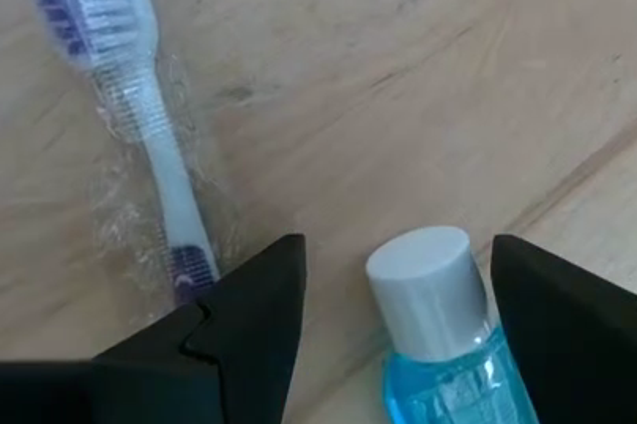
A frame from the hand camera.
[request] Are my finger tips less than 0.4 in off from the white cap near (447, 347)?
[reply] Nope
